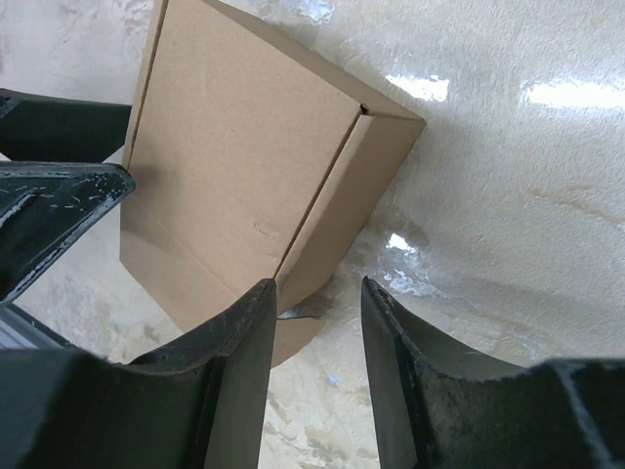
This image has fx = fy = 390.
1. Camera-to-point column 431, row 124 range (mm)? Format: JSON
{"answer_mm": 170}
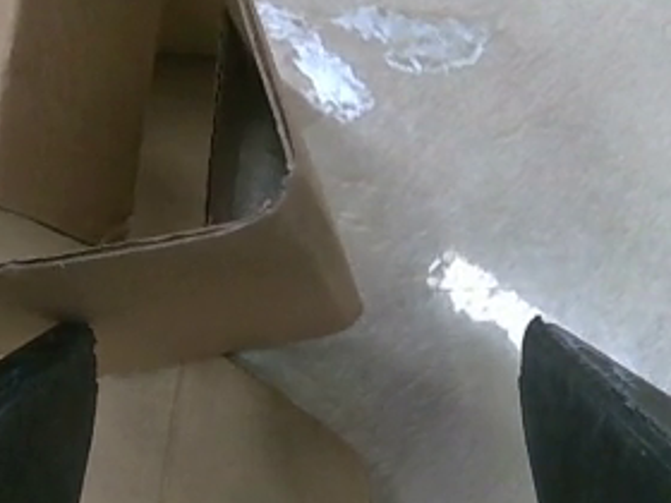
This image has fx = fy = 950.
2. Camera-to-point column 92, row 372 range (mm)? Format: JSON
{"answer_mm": 146}
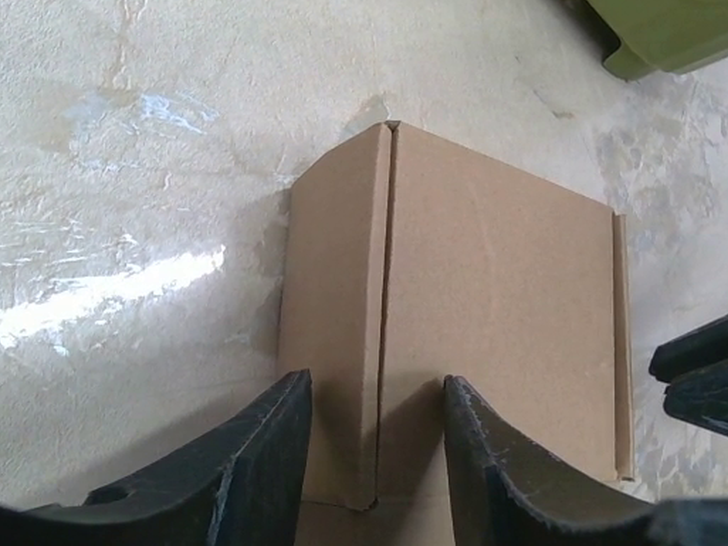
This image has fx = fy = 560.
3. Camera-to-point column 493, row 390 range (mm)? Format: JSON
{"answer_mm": 156}
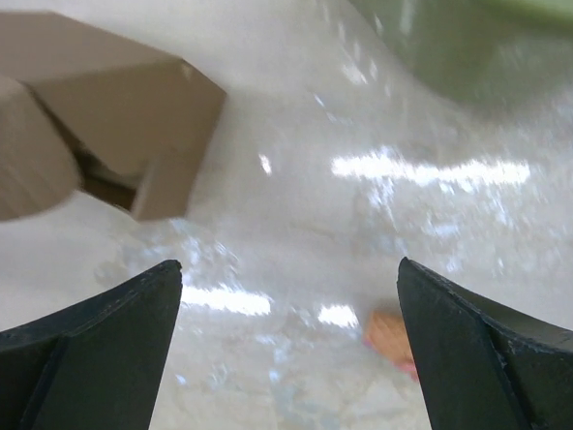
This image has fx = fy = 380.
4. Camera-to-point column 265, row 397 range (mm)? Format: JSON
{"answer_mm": 281}
